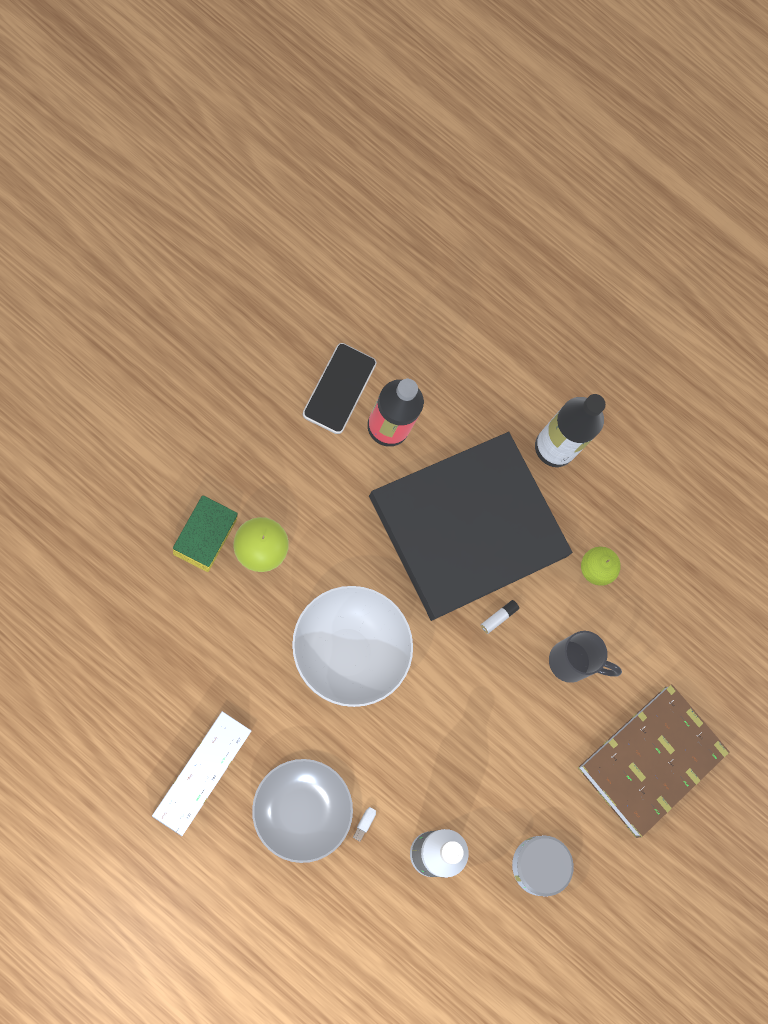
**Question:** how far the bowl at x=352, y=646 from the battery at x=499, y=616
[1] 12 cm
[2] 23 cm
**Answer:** 2

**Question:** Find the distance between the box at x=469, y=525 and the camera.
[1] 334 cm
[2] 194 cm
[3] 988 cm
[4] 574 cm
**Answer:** 2

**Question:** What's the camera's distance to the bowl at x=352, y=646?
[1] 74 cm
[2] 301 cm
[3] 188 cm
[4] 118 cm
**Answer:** 3

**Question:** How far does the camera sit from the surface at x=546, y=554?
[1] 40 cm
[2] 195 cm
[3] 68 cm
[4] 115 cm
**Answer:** 2

